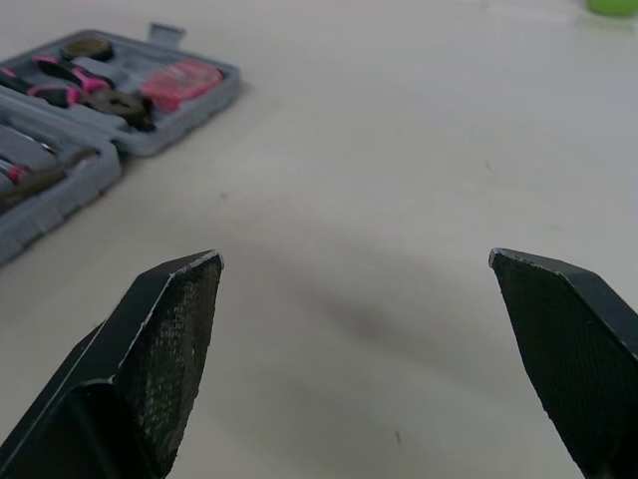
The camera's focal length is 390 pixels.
### Estimate depth: the point at 24,76. Use m. Round it. Reply in plain English.
The camera's distance to the point at 24,76 comes out to 0.33 m.

### Which is the closer of the two, the point at 127,117 or the point at 616,296? Reply in plain English.
Between the point at 127,117 and the point at 616,296, the one closer to the camera is the point at 616,296.

### Distance of the point at 152,71 from the lens (m)? Round it. Reply in plain English.
From the viewpoint of this photo, the point at 152,71 is 0.33 m away.

### Depth to the point at 63,45, please. Use m. Round it. Reply in plain English.
The photo places the point at 63,45 at a depth of 0.36 m.

### How far are the point at 8,246 and the point at 616,296 from each other (m)? Round it. Reply in plain English.
The Euclidean distance from the point at 8,246 to the point at 616,296 measures 0.26 m.

### In the actual world, the point at 93,198 is how far from the point at 152,71 (m)? Round it. Reply in plain English.
The distance separating the point at 93,198 and the point at 152,71 is roughly 0.15 m.

### The point at 8,246 is it farther from camera than the point at 93,198? Write 1 for yes and 0 for no.
0

